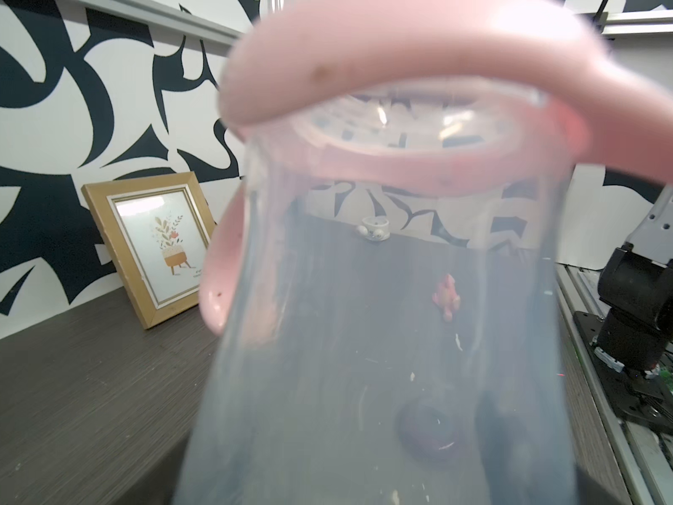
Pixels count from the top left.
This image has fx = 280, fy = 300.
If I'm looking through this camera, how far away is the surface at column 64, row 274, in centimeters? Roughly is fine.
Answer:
48 centimeters
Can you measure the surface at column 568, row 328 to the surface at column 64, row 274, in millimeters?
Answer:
812 millimeters
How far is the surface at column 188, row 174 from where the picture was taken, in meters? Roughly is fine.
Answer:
0.49 meters
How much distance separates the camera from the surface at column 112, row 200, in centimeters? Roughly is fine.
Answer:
41 centimeters
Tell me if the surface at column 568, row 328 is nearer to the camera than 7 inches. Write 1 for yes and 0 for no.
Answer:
0
